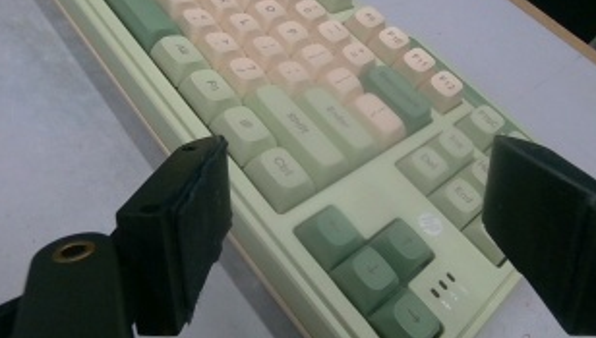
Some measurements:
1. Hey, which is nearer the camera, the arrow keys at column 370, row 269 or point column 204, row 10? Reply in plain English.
The closer one is the arrow keys at column 370, row 269.
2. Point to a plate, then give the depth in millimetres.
I can't spot any plate.
